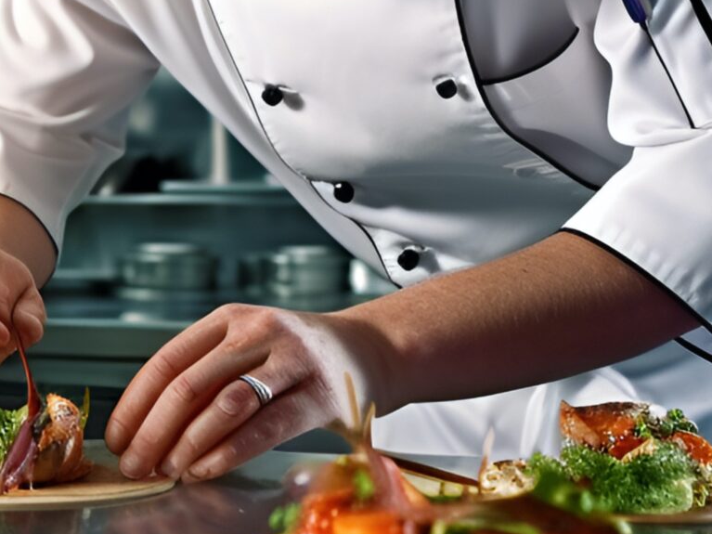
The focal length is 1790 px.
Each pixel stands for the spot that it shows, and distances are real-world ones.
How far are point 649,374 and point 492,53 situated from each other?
36 centimetres

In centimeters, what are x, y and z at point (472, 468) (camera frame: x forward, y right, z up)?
(154, 9, -17)

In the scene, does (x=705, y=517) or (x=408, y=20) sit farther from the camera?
(x=408, y=20)

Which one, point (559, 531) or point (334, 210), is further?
point (334, 210)

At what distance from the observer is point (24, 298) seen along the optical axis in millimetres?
1588

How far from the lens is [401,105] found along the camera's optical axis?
5.79 feet

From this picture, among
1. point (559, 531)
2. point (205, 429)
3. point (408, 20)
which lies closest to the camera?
point (559, 531)

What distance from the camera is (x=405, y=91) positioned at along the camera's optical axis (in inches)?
69.0

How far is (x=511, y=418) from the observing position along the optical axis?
187cm

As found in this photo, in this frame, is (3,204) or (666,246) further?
(3,204)

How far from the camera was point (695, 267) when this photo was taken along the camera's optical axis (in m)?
1.39

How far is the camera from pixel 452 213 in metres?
1.89

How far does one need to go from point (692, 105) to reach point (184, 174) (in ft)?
9.10

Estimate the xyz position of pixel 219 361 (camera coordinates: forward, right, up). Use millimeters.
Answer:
(1241, -94, -66)

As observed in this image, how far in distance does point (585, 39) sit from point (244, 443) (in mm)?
634

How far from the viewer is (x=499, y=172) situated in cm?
181

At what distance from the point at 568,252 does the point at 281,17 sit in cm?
50

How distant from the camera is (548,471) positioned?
1154 mm

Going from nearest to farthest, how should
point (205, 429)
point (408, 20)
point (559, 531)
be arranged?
point (559, 531), point (205, 429), point (408, 20)

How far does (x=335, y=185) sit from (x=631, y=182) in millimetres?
549

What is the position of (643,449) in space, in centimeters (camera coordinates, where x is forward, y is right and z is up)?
(130, 20, -13)

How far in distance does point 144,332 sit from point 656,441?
65.2 inches

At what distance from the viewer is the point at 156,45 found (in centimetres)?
193
